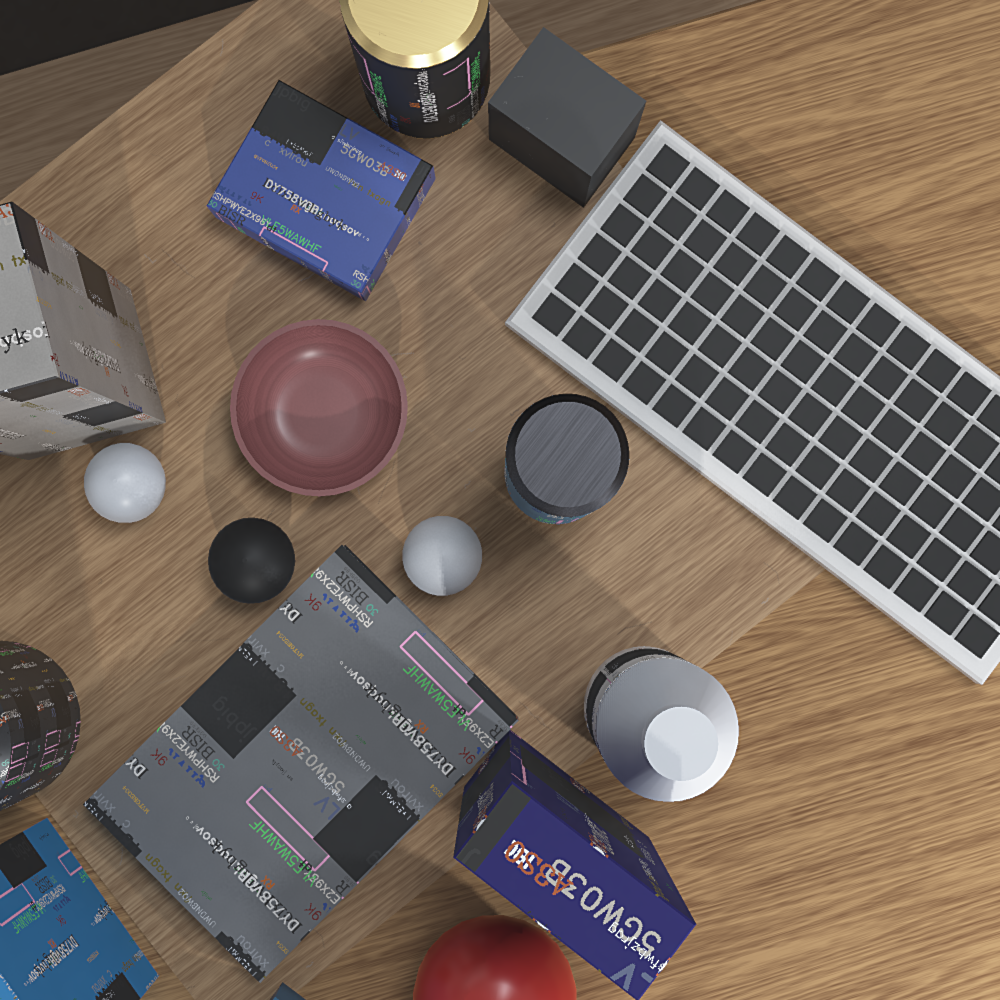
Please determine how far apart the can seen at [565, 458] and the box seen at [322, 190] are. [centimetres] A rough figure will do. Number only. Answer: 21
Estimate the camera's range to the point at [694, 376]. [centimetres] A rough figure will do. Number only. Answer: 77
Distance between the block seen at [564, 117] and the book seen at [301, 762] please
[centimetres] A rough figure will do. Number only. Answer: 34
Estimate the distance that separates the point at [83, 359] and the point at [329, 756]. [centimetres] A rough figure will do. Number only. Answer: 24
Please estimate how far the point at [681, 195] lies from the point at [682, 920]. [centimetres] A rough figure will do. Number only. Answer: 37
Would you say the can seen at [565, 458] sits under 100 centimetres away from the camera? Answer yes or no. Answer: Yes.
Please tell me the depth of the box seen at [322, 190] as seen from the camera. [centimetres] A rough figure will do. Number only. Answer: 77
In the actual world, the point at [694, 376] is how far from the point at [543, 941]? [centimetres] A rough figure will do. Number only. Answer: 29
